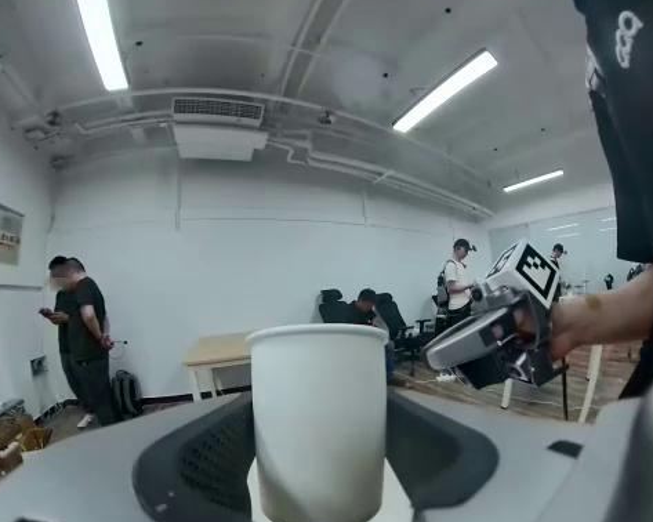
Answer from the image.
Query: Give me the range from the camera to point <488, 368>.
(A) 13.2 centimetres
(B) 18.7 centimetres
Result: B
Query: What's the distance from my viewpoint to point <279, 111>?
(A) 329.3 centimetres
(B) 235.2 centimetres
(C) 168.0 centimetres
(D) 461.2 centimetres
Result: B
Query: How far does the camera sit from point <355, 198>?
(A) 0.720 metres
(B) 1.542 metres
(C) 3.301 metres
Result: C
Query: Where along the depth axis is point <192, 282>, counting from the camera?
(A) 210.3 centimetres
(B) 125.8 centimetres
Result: A
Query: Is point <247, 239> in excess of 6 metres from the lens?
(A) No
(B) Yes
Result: A
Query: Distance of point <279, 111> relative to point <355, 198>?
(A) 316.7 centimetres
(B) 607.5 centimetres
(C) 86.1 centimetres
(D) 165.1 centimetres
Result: D
